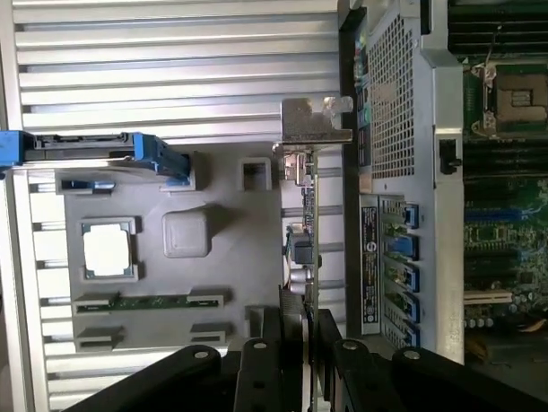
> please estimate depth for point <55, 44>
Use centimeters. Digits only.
35.3
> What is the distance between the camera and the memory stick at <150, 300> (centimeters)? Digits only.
35.1
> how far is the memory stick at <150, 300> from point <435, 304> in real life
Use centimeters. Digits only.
26.6
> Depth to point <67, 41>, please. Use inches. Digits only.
13.9
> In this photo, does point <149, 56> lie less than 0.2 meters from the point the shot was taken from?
no
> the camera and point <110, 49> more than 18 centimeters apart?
yes
